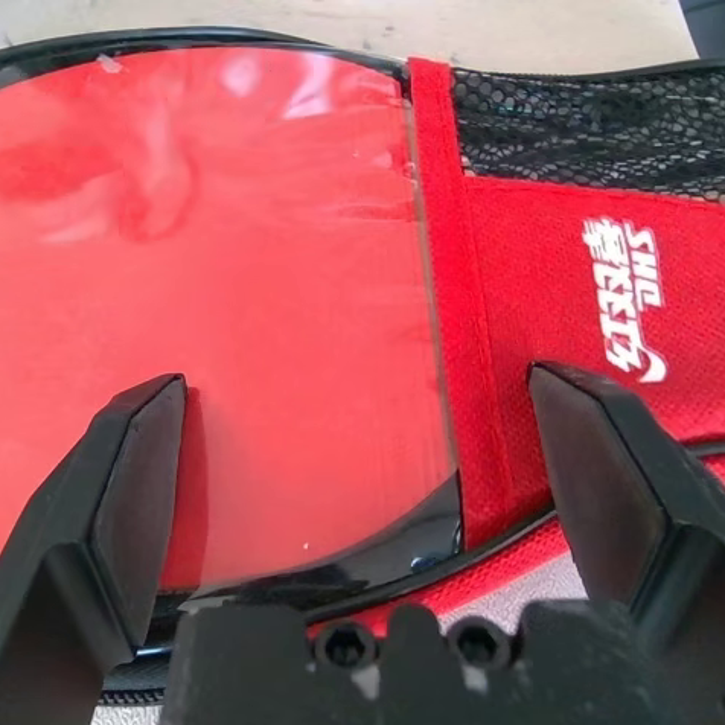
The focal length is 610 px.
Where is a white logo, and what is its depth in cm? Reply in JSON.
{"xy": [626, 297], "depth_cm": 13.8}
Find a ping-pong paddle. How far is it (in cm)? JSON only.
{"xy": [133, 291], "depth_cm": 14.3}
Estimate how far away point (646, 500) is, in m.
0.079
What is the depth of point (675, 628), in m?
0.078
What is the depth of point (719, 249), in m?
0.141
